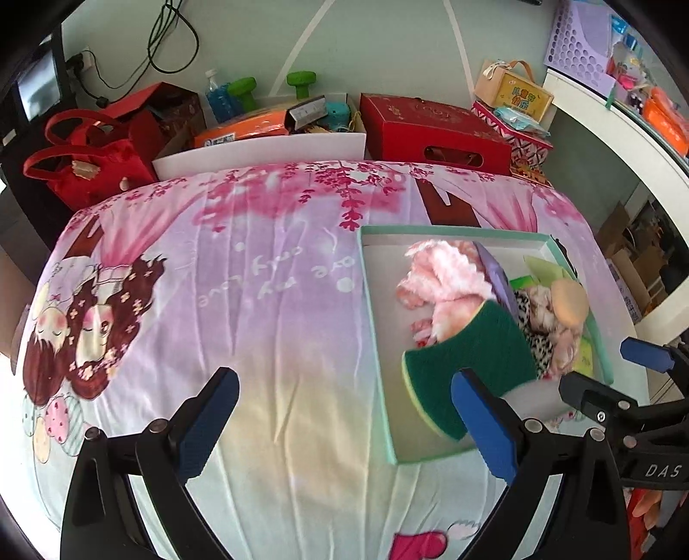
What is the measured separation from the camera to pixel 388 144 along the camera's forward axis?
0.45 metres

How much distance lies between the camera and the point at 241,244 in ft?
0.96

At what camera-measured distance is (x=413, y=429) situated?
7.60 inches

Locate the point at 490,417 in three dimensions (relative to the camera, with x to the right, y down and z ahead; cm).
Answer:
(4.9, 4.0, 7.2)

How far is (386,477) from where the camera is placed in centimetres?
17.3

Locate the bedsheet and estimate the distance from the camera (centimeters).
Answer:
(276, 276), 27.0 centimeters

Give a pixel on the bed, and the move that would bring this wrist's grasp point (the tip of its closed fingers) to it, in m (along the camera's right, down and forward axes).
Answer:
[259, 302], offset (-0.082, -0.029, 0.121)

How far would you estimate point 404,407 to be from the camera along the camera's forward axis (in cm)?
20.3

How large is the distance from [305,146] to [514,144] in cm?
53.6

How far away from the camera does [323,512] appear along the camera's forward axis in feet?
0.51

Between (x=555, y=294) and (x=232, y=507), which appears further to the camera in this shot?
(x=555, y=294)

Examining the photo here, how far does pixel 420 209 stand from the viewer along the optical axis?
1.120 feet

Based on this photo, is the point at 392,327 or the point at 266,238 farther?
the point at 266,238

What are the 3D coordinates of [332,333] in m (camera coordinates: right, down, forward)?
(-0.009, 0.033, 0.239)

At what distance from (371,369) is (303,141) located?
0.38m

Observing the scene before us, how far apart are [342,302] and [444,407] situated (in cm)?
13.9

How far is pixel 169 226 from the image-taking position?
30.5 centimetres

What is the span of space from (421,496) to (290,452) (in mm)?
114

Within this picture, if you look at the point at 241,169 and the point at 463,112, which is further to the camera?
the point at 463,112
